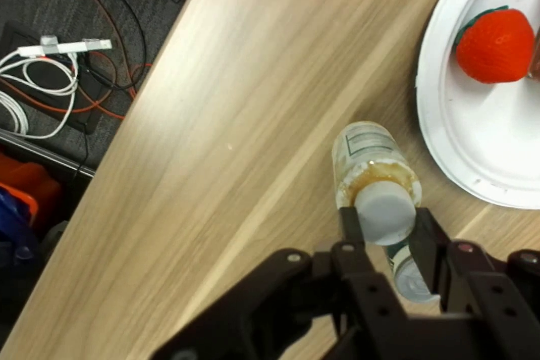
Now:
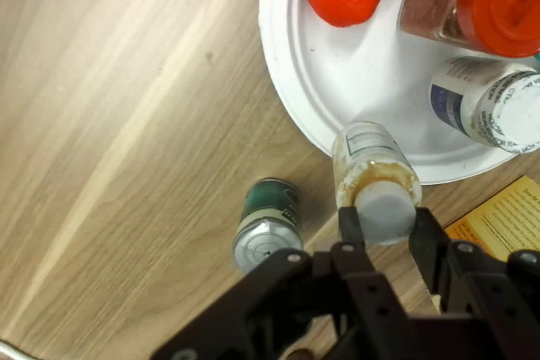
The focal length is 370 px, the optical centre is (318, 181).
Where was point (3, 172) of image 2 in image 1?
[172, 220]
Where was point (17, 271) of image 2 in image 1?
[172, 304]
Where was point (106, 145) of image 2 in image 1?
[262, 191]
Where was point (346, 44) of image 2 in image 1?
[480, 92]
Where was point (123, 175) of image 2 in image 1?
[274, 215]
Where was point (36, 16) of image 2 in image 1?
[216, 88]
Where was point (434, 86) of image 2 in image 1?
out of view
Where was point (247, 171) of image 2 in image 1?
hidden
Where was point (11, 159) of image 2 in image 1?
[180, 209]
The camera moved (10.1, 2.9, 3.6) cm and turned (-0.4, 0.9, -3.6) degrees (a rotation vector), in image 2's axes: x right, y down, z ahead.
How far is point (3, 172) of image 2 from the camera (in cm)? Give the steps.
Same point in image 1: (172, 220)
Lens distortion: small
With the camera's turn undone = (172, 220) rotated by (0.4, -0.9, 3.6) degrees = (163, 208)
Parallax in x = 163 - 3 = 160 px
Pixels from centre = 163 - 318 = -155 px
Depth = (focal length · move right - pixels from centre · move ahead) / parallax = (370 · 10.1 - (-155) · 3.6) / 160 = (3737 - (-558)) / 160 = 4295 / 160 = 26.8 cm
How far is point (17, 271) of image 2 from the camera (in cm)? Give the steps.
Same point in image 1: (172, 304)
Lens distortion: small
With the camera's turn undone = (172, 304) rotated by (0.4, -0.9, 3.6) degrees = (158, 292)
Parallax in x = 158 - 17 = 141 px
Pixels from centre = 158 - 318 = -160 px
Depth = (focal length · move right - pixels from centre · move ahead) / parallax = (370 · 10.1 - (-160) · 3.6) / 141 = (3737 - (-576)) / 141 = 4313 / 141 = 30.6 cm
